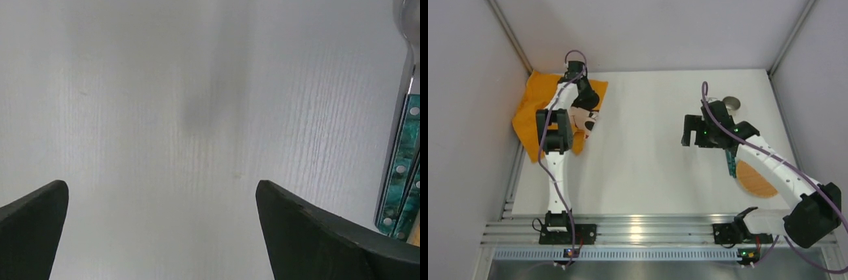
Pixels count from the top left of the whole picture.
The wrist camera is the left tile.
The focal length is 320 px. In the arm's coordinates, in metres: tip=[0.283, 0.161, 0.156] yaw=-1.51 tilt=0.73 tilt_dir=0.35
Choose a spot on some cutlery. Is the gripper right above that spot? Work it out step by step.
Cutlery: pixel (404, 162)
Going straight down, the gripper lands at: (201, 136)
Offset right in the image ≈ 0.162 m
Offset up in the image ≈ -0.013 m
Image right, in the arm's axes = (cos(yaw), sin(yaw)) = (cos(-1.51), sin(-1.51)) = (0.061, -0.998)
Image up, in the arm's axes = (-sin(yaw), cos(yaw)) = (0.998, 0.061)
Move = offset right × image right + offset up × image up = 0.162 × (0.061, -0.998) + (-0.013) × (0.998, 0.061) = (-0.003, -0.162) m
New position = tip + move = (0.283, 0.161) + (-0.003, -0.162) = (0.280, -0.001) m
Length of the move = √((-0.003)² + (-0.162)²) = 0.162 m
Lined up (within 0.02 m)? 0.162 ≥ 0.02, so no
